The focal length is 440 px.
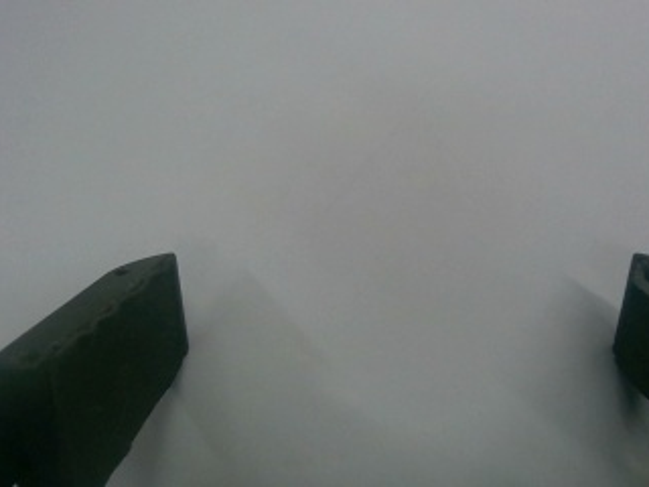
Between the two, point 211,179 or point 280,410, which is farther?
point 211,179

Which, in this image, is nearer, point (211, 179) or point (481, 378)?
point (481, 378)

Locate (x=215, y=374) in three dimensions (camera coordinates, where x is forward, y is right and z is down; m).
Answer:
(0.096, -0.023, 0.028)

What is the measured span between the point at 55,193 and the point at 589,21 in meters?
0.17

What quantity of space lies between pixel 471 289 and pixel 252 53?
0.10 metres

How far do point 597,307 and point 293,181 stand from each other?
0.08 metres

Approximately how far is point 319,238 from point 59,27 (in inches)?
4.42

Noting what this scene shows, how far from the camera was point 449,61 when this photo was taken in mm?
133

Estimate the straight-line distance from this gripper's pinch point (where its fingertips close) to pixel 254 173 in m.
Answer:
0.05

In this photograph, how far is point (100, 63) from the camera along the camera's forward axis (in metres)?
0.14

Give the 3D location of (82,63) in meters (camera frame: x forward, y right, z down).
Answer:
(0.143, -0.075, -0.056)

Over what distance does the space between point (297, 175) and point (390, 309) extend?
4.4 centimetres

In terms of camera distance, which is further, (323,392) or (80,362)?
(323,392)

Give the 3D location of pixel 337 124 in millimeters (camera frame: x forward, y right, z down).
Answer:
(126, 4, -34)

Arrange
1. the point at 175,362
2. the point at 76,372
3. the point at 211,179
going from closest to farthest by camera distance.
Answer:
1. the point at 76,372
2. the point at 175,362
3. the point at 211,179

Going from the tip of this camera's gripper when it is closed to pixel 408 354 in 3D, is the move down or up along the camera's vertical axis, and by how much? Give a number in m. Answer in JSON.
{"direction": "down", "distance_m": 0.019}

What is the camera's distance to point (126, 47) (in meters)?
0.14

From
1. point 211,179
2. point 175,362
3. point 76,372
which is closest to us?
point 76,372

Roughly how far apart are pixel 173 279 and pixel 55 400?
0.105ft

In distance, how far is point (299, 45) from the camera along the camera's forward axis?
14.0 cm

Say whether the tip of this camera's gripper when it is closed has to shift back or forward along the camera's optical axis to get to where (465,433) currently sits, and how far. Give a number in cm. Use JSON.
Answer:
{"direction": "back", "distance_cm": 2.0}

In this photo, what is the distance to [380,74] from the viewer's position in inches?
5.23

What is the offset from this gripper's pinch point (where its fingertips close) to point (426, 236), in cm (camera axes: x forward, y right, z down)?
(-0.2, 0.8, -0.8)

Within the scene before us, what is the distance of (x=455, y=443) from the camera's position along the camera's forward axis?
9.1 cm

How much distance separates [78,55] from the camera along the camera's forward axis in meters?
0.14

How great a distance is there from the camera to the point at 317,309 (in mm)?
105

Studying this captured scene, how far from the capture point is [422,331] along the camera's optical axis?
100 mm
